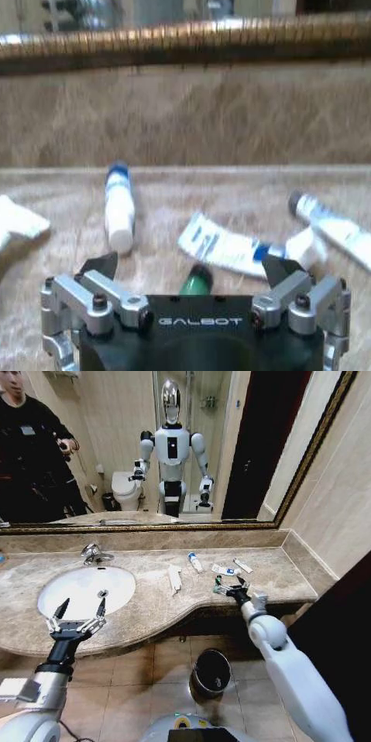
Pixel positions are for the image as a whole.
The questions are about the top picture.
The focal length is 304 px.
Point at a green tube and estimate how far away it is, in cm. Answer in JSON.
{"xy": [196, 281], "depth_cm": 27.2}
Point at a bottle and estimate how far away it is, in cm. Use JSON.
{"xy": [119, 209], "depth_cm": 35.9}
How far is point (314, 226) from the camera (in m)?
0.349
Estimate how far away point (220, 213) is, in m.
0.403
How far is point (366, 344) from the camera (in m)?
0.237
